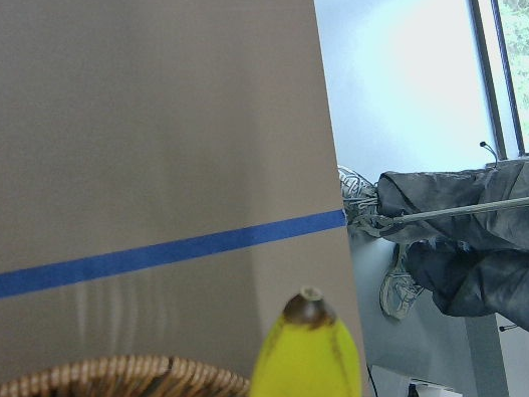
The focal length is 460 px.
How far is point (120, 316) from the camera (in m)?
0.210
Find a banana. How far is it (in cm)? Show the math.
Pixel: (307, 364)
Edge pixels: (260, 350), (356, 350)
Span in pixels = 356 - 260 = 96 px
Physical span ≈ 2.7 cm
Depth = focal length × physical span / span in pixels = 460 × 2.7 / 96 = 12.9 cm
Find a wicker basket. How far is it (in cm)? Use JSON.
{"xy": [126, 384], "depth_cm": 17.1}
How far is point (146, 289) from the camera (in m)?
0.216
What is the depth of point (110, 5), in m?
0.220
